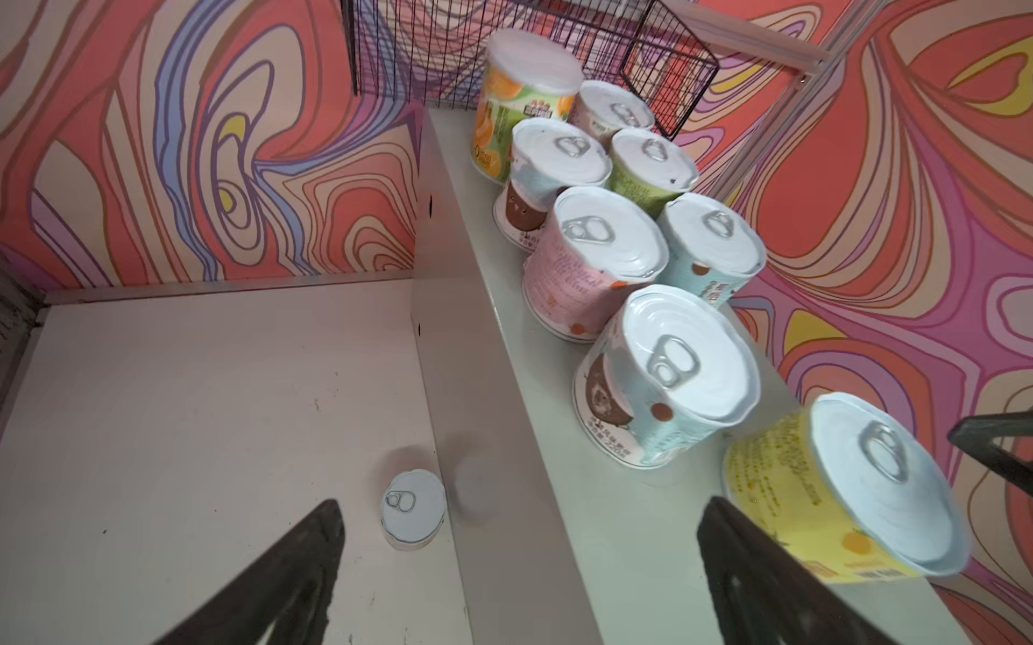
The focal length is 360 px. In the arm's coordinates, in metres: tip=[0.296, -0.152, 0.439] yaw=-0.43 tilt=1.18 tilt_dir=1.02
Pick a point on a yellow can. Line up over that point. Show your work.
Yellow can: pixel (834, 480)
Where the gripper would land: (408, 614)
Error right in the image ≈ 0.149 m
Error up in the image ≈ 0.028 m
Image right, in the arm's axes = (cos(yaw), sin(yaw)) = (cos(-0.43), sin(-0.43)) = (0.909, -0.417)
Image up, in the arm's axes = (-sin(yaw), cos(yaw)) = (0.417, 0.909)
Move = error right * image right + error up * image up = 0.149 * (0.909, -0.417) + 0.028 * (0.417, 0.909) = (0.147, -0.037) m
Goal = tip + move = (0.296, -0.152) + (0.147, -0.037) = (0.443, -0.189) m
Distance to move = sqrt(0.147^2 + (-0.037)^2) = 0.152 m
Lined up to begin with (within 0.02 m)? 0.152 >= 0.02, so no
